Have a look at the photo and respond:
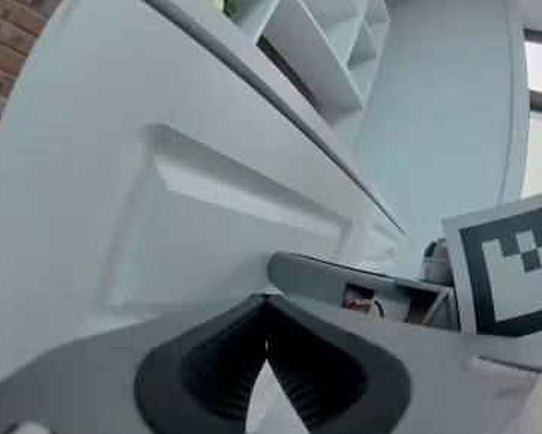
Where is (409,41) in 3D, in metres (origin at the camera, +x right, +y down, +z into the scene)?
(0.954, -1.162, 1.125)

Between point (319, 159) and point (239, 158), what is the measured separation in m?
0.090

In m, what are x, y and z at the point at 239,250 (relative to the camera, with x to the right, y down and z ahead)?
(-0.023, 0.024, 0.163)

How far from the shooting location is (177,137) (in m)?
0.102

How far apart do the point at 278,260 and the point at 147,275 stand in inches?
3.92

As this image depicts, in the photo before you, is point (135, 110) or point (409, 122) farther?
point (409, 122)

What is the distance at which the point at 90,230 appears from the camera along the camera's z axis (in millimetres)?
90

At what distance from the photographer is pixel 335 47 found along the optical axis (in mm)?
784

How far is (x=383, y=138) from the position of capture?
1.148 m

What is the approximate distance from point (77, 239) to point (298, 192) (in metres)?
0.157

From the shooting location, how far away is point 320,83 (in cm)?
94.4

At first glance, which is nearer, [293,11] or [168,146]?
[168,146]

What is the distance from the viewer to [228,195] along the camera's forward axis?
14.2 cm

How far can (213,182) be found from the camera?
0.131 metres

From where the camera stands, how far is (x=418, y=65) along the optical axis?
108.2cm

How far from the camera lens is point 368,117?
1211 mm

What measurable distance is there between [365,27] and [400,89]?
0.484m

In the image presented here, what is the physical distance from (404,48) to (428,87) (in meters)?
0.381

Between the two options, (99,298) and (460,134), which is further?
(460,134)

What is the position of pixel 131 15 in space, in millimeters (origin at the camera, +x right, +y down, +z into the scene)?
(-58, -82, 63)

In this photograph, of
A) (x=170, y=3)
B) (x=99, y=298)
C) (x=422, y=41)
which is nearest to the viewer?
(x=170, y=3)

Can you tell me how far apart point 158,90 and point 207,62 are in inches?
1.19

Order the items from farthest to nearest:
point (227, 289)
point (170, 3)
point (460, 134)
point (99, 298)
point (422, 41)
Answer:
point (422, 41) → point (460, 134) → point (227, 289) → point (99, 298) → point (170, 3)
